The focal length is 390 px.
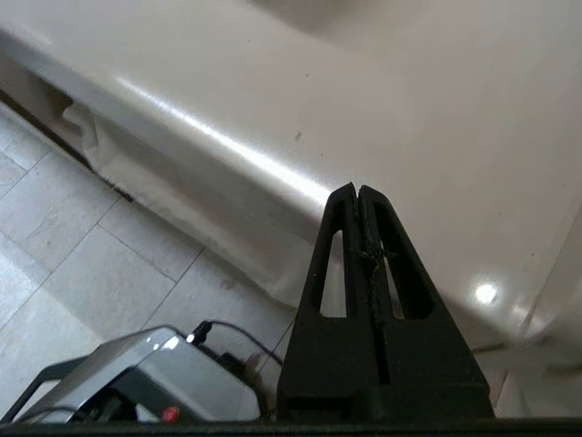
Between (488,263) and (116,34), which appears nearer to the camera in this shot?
(488,263)

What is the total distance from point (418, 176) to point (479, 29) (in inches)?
3.15

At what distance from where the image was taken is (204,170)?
0.173 meters

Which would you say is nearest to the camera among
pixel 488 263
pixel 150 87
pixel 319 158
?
pixel 488 263

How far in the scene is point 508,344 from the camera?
11.3 cm

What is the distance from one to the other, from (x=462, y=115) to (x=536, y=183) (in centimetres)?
3.7

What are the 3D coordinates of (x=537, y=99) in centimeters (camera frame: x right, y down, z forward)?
(9.5, -4.6, 14.6)

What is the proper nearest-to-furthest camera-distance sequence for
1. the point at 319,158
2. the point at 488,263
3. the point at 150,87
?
the point at 488,263 < the point at 319,158 < the point at 150,87

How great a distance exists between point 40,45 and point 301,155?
0.141 m

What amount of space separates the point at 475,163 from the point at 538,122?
0.032 m

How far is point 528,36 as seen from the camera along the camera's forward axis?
0.522 feet

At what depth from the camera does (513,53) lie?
0.514 ft

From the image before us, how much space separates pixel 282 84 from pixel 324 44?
0.093ft

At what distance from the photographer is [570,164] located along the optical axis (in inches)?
5.23

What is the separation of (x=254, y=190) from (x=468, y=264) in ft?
0.265

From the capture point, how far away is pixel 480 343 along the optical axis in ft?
0.404

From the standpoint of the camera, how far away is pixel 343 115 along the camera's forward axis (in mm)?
155

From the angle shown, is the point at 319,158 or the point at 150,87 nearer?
the point at 319,158

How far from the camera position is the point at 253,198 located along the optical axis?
0.160 m

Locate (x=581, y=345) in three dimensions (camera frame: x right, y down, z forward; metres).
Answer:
(0.078, 0.034, 0.100)

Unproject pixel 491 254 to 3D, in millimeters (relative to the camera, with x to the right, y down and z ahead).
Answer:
(64, 11, 123)

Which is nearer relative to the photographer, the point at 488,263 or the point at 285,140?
the point at 488,263

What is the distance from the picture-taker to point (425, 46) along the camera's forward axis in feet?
0.537
